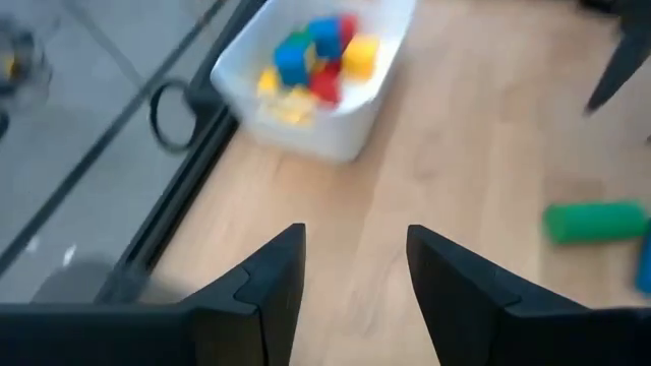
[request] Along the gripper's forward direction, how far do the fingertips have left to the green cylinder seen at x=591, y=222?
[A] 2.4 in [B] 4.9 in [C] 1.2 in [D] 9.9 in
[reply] B
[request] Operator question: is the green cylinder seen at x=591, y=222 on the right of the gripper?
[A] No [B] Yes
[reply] B
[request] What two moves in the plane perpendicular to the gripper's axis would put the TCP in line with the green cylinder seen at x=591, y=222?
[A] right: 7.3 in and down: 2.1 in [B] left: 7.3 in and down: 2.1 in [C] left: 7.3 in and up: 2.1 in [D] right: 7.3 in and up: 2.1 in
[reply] A
